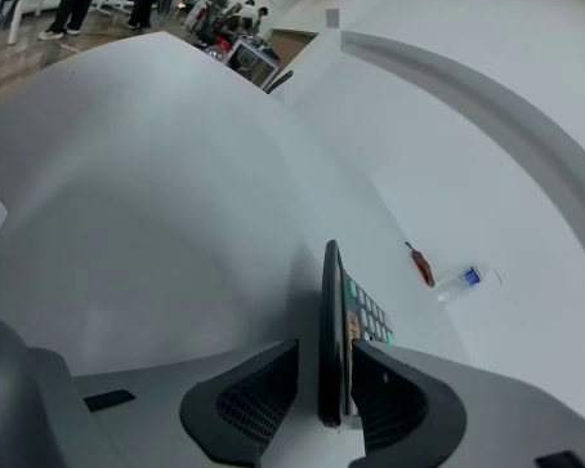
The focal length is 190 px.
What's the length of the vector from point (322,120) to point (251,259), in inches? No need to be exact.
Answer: 53 inches
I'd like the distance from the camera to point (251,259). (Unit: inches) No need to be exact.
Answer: 6 inches
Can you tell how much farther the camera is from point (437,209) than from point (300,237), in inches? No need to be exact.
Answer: 15 inches
